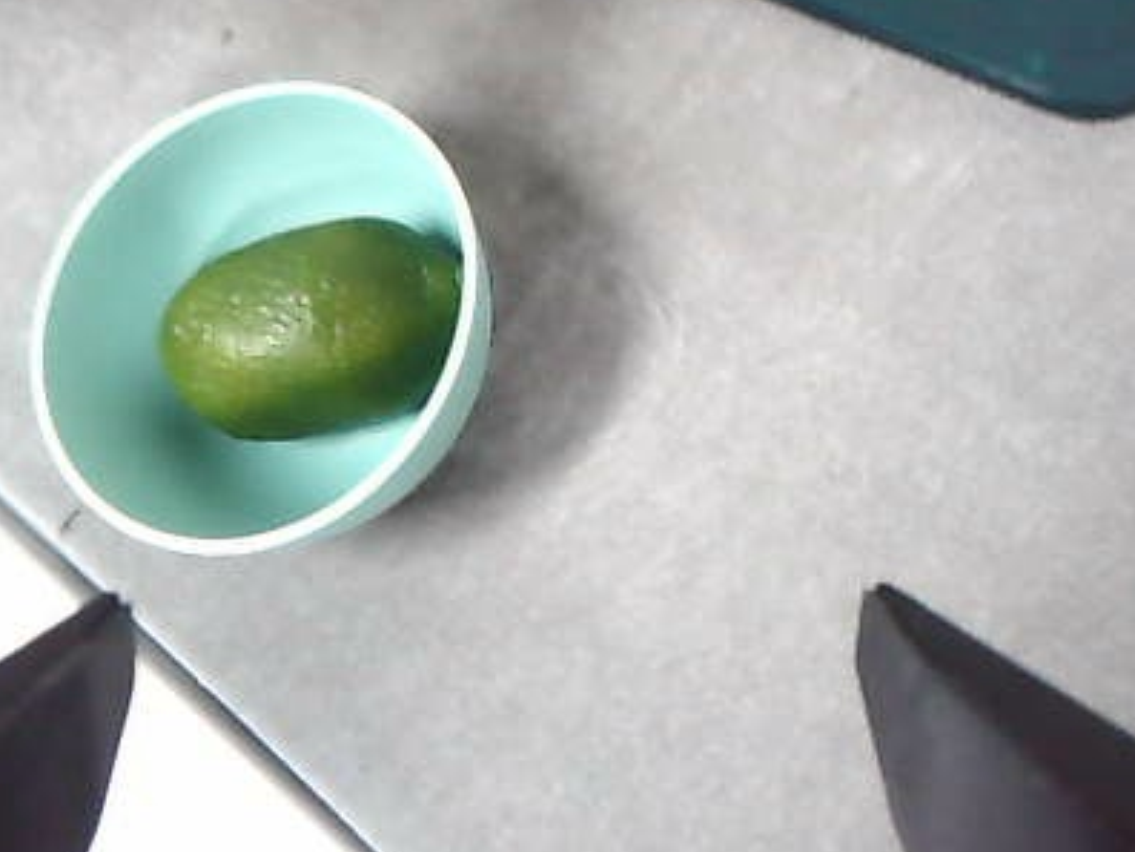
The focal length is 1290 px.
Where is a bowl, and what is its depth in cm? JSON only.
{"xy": [116, 311], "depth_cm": 34.2}
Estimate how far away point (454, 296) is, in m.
0.321
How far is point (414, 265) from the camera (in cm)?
31.7
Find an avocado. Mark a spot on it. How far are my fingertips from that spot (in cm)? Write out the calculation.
Where the fingertips would meet: at (505, 631), depth: about 12.3 cm
Avocado: at (316, 325), depth: about 30.8 cm
Forward = object depth - fingertip depth = 30.8 - 12.3 = 18.5 cm
Right of the fingertips: about -4.4 cm
Down from the fingertips: about -2.8 cm
Total distance = sqrt(forward^2 + right^2 + down^2) = sqrt(18.5^2 + (-4.4)^2 + (-2.8)^2) = 19.2 cm
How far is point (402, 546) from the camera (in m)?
0.339
